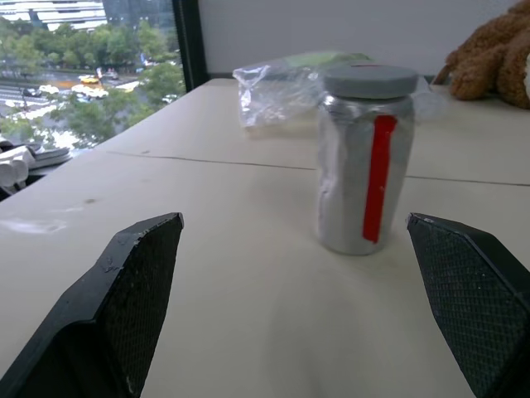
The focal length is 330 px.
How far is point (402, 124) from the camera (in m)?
0.166
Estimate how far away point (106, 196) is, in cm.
27.9
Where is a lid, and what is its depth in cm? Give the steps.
Position in the image: (376, 82)
Endpoints: (324, 80), (415, 82)
Apparent size = √((415 - 324)² + (82 - 80)²) = 91 px
True size ≈ 4.6 cm
Distance from the camera = focal length × true size / apparent size = 330 × 4.6 / 91 = 16.7 cm
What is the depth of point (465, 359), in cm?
7.1
